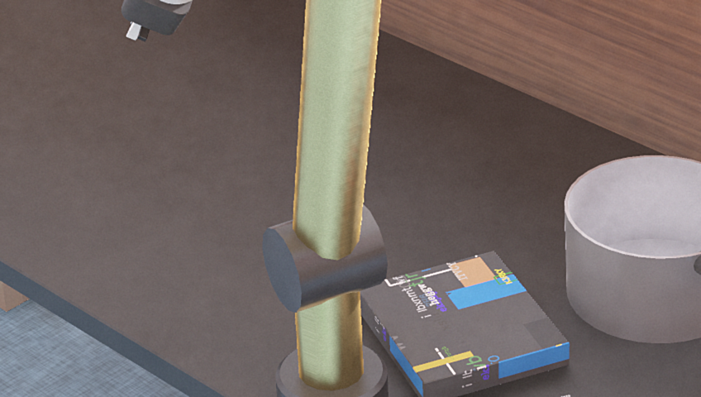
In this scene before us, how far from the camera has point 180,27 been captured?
263.7cm

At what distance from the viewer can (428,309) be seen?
2.121 m

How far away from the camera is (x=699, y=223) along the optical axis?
2212 millimetres

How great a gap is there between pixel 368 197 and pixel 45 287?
337mm

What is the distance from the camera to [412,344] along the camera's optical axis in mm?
2078

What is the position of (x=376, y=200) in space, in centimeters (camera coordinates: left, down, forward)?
(-2.6, 0.2, 232.3)

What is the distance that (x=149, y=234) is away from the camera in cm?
228.9

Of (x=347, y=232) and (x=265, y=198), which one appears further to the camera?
(x=265, y=198)

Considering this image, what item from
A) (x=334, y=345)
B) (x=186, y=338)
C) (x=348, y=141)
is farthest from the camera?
(x=186, y=338)

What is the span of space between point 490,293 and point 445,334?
0.246 feet

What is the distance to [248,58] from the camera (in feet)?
8.440

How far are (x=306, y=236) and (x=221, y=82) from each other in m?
0.638

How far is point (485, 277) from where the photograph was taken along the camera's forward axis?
7.086 ft

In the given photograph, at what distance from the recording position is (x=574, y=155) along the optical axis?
2.378m

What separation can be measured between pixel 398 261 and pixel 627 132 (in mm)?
428

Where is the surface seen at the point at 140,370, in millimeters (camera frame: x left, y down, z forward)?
(289, 235, 3204)

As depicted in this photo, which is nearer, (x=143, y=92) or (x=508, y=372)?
(x=508, y=372)

